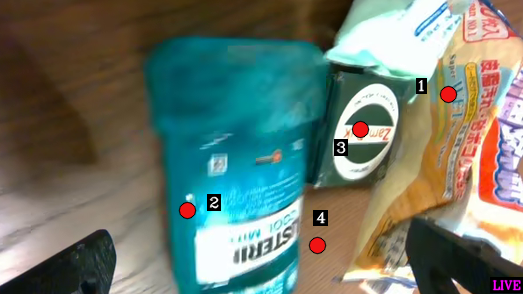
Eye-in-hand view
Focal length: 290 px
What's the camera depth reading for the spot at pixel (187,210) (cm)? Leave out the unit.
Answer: 11.4
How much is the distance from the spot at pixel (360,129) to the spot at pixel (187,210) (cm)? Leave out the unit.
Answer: 10.5
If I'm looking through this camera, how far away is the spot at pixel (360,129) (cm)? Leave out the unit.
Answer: 16.3
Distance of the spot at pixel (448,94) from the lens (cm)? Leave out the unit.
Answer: 16.6
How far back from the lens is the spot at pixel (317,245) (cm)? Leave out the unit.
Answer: 21.9
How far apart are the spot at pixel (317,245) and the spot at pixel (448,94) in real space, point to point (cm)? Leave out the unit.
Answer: 13.5
